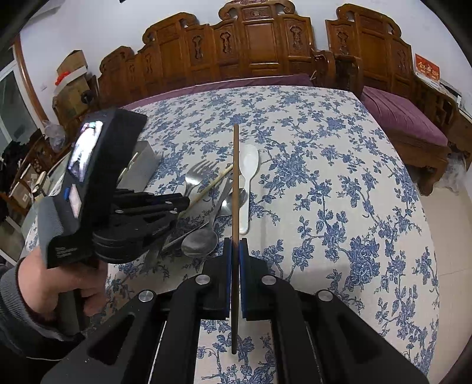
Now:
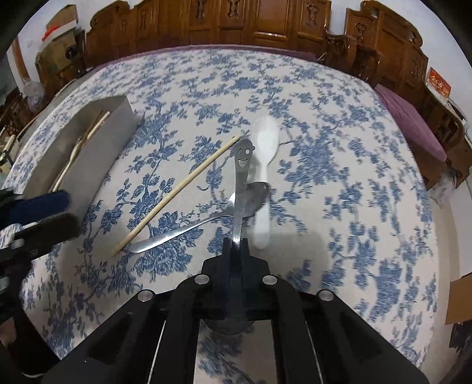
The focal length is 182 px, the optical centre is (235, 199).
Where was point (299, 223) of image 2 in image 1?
[273, 215]
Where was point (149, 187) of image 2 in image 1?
hidden
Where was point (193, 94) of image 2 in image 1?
[198, 134]
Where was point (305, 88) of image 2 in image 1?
[288, 113]
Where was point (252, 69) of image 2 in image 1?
[244, 105]
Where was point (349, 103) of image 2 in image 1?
[327, 117]
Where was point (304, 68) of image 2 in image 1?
[289, 94]
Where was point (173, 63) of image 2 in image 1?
[180, 107]
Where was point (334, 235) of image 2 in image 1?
[303, 221]
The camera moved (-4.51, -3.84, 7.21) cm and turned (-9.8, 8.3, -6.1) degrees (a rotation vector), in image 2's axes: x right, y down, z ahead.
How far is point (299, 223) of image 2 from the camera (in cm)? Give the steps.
Match in image 1: (273, 215)
Lens distortion: small
With the camera's turn undone = (273, 215) rotated by (9.8, -8.3, 6.1) degrees = (246, 186)
Parallax in x = 246 - 299 = -53 px
Pixels from centre = 246 - 235 = 11 px
Depth = (focal length · move right - pixels from centre · move ahead) / parallax = (182 · (-4.51) - 11 · 7.21) / (-53) = (-820.82 - 79.31) / (-53) = -900.13 / (-53) = 17.0 cm
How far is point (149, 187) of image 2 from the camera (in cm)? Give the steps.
Match in image 1: hidden, so can't triangulate
Depth ≈ 18.2 cm
